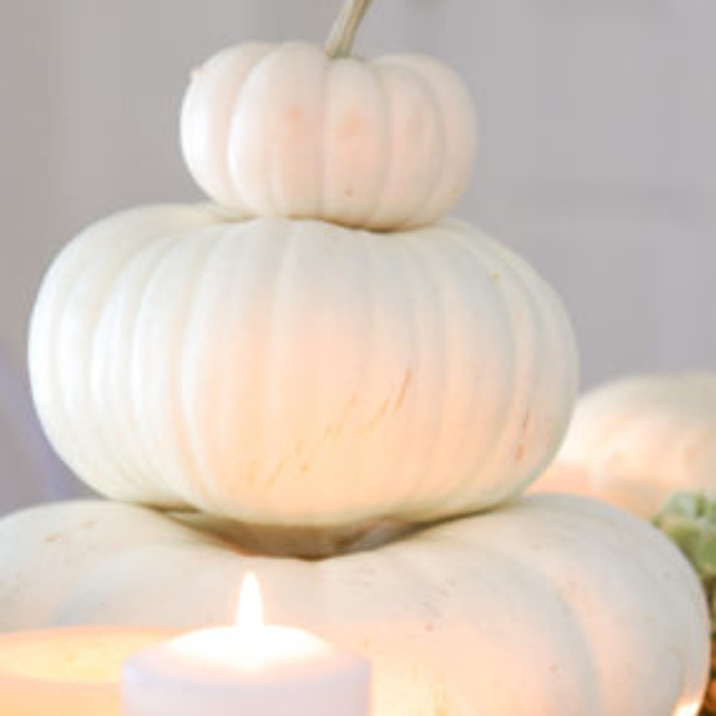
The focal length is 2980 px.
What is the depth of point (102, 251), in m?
1.270
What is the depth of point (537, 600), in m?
1.232
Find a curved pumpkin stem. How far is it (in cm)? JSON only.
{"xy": [358, 6], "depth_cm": 125.4}
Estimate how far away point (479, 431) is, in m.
1.254
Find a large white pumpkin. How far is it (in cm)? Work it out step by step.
Location: (299, 368)
Edges: (31, 347), (573, 388)
Size in pixels = √((573 - 31)² + (388 - 347)²) = 544 px
Physical size ≈ 22.6 cm
Depth = focal length × physical size / size in pixels = 2980 × 22.6 / 544 = 123.8 cm
